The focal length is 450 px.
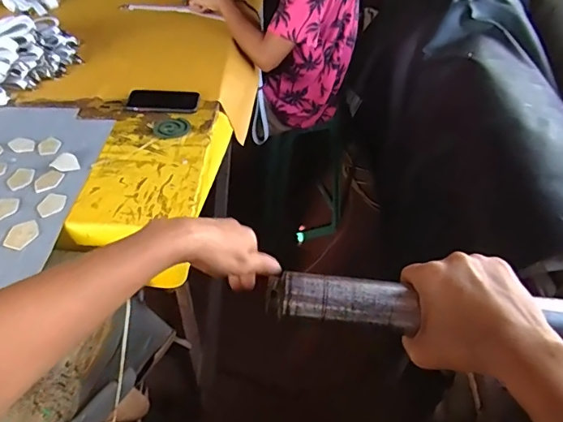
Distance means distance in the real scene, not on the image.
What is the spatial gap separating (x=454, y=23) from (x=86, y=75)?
3.455ft

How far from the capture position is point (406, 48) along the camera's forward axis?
60.59 inches

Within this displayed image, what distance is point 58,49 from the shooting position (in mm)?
1103

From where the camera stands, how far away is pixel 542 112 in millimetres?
1030

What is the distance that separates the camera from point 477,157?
103.9cm

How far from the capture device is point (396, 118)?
4.564 ft

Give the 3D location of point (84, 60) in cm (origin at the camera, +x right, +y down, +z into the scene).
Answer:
(-50.1, -38.3, 115.0)

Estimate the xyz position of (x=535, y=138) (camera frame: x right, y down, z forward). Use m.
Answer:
(0.537, -0.154, 0.956)

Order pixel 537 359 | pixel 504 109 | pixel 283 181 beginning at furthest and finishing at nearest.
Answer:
pixel 283 181
pixel 504 109
pixel 537 359

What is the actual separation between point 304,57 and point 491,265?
1129 millimetres

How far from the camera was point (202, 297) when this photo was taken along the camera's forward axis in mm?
1171

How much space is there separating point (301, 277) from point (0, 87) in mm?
949

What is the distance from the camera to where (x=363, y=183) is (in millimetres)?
2143

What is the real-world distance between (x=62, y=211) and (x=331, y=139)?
1.232 m

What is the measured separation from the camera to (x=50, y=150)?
33.53 inches

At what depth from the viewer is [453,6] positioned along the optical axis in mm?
1391

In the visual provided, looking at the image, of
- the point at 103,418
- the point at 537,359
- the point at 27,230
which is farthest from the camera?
the point at 27,230

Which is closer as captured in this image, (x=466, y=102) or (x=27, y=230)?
(x=27, y=230)

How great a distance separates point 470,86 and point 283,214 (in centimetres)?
82.5

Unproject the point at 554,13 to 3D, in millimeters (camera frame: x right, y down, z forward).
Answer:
(1032, -747, 1708)

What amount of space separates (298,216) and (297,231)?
0.066 metres

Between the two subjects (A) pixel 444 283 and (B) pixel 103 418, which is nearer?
(A) pixel 444 283
